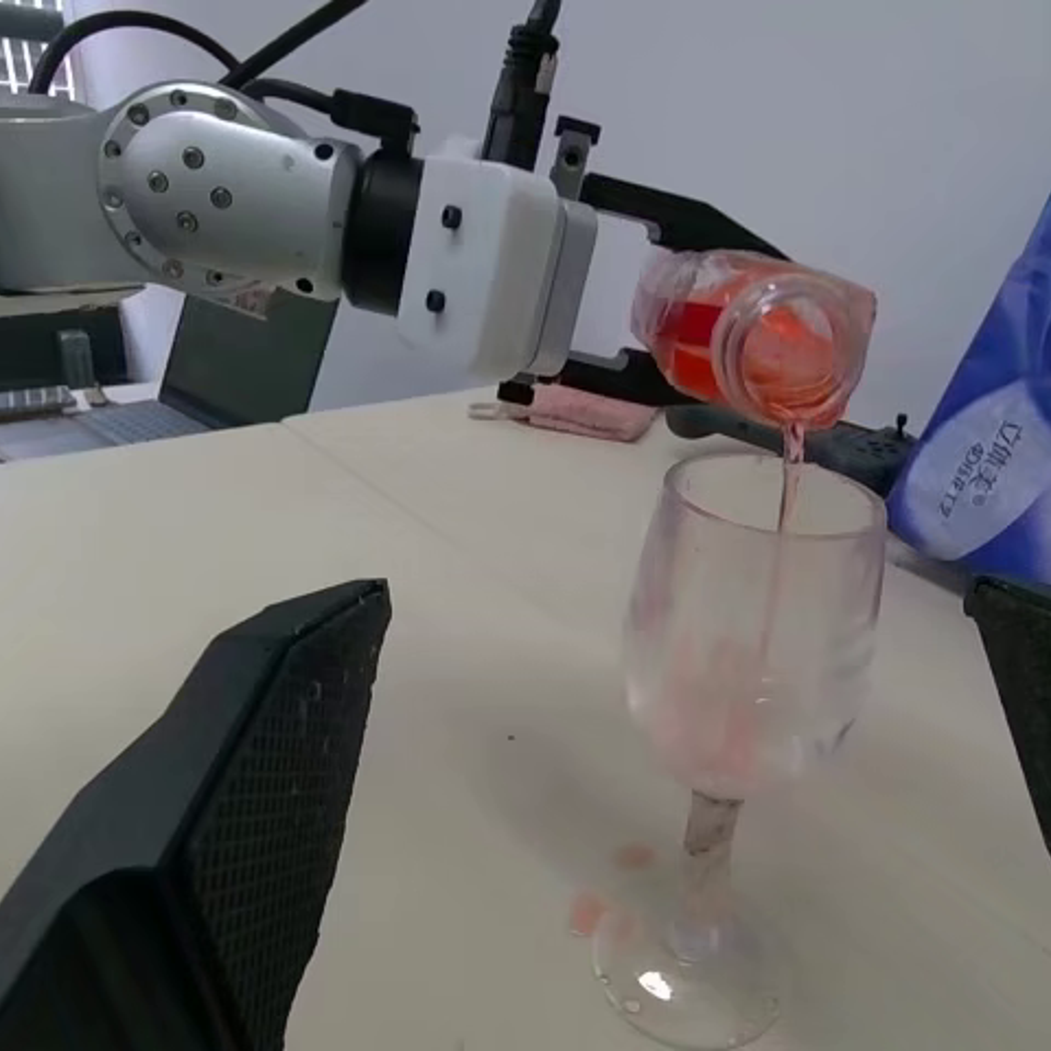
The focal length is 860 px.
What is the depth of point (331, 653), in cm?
8.3
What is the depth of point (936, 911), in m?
0.318
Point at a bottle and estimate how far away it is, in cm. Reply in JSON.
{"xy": [752, 333], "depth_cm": 21.9}
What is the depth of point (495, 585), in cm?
51.7
